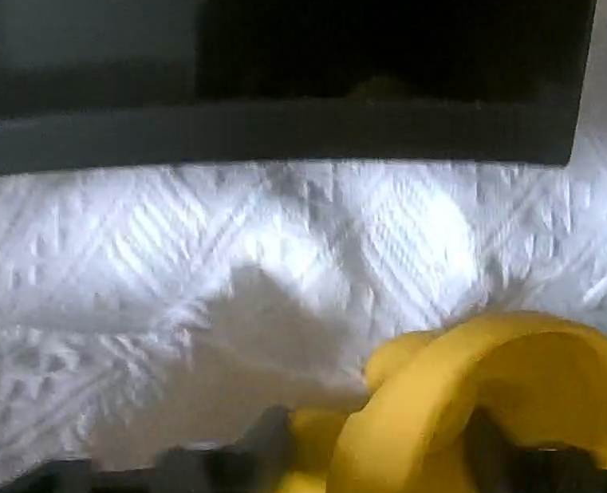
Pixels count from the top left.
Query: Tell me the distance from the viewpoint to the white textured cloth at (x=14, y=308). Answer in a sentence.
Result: The white textured cloth at (x=14, y=308) sits 21.2 centimetres from the camera.
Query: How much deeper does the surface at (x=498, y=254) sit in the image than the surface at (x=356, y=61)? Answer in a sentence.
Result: Relative to the camera, the surface at (x=498, y=254) is deeper than the surface at (x=356, y=61) by 7.1 centimetres.
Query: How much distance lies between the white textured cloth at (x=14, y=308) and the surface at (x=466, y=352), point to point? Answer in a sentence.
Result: The real-world distance between the white textured cloth at (x=14, y=308) and the surface at (x=466, y=352) is approximately 17.9 centimetres.
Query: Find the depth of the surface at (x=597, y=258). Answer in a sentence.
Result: The photo places the surface at (x=597, y=258) at a depth of 23.5 centimetres.
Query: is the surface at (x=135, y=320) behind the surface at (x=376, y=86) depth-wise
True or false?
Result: True
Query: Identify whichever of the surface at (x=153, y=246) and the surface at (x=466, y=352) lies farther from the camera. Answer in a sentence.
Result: Of the surface at (x=153, y=246) and the surface at (x=466, y=352), the more remote from the camera is the surface at (x=153, y=246).
